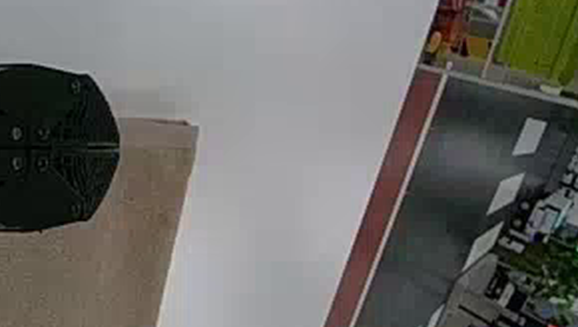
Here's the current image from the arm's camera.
Input: the spot at pixel 381,258 or the spot at pixel 218,190 nearer to camera
Output: the spot at pixel 218,190
Input: How far back from the lens is the spot at pixel 419,28, in centimeters?
Output: 55.0 cm
Input: What's the range from the camera to the spot at pixel 503,216, in centimeters?
Output: 753.7 cm
